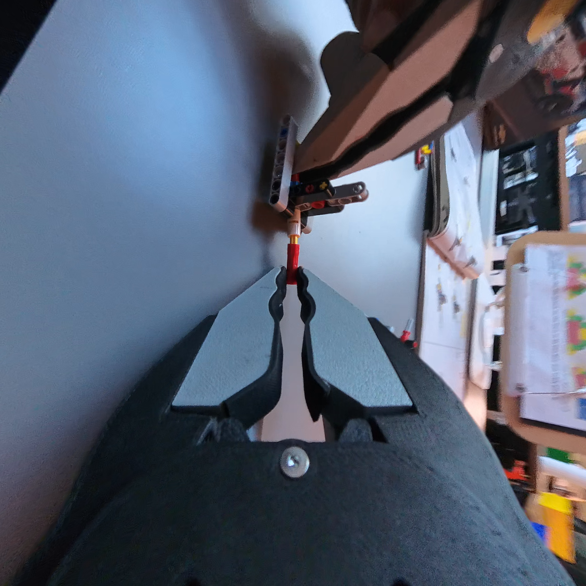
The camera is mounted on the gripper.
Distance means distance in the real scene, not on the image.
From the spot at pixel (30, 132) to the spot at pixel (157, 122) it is 44 mm.
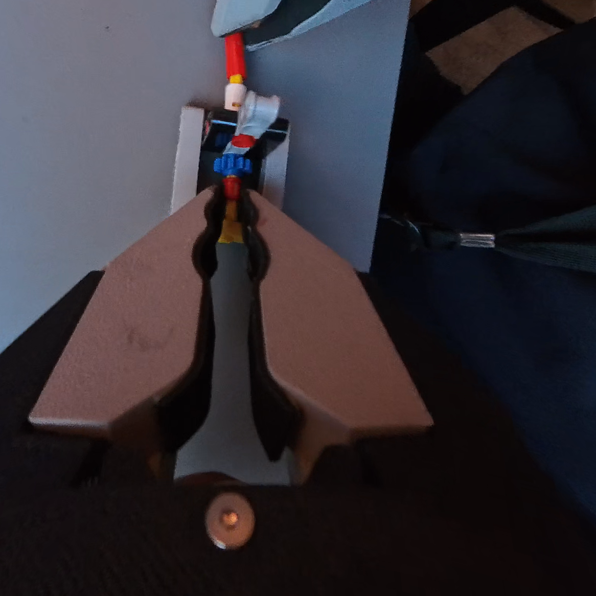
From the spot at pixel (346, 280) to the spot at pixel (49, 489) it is 67 mm.
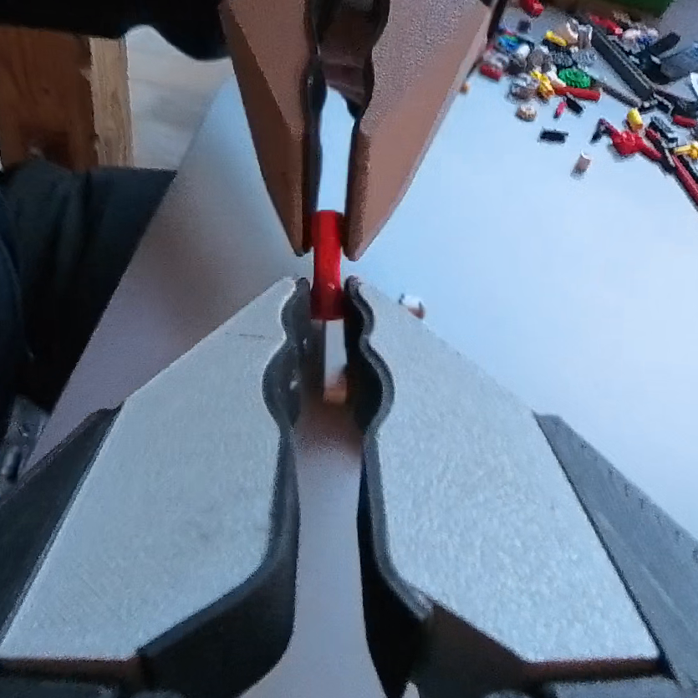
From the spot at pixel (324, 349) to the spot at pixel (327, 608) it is 98 mm.
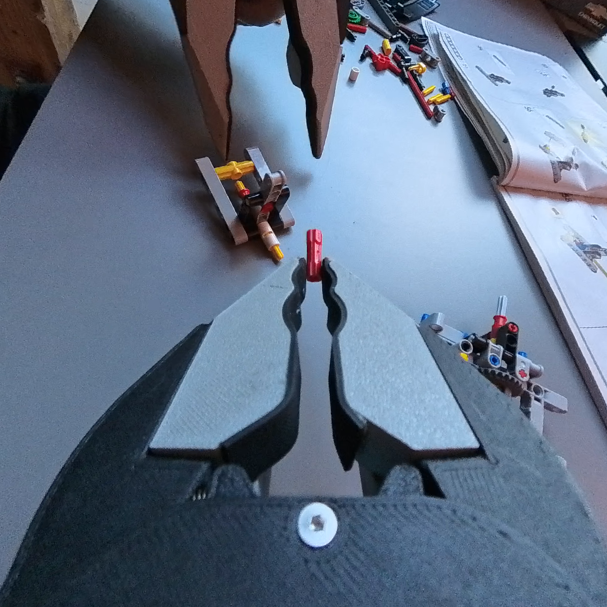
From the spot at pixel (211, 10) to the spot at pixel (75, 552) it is 222 mm.
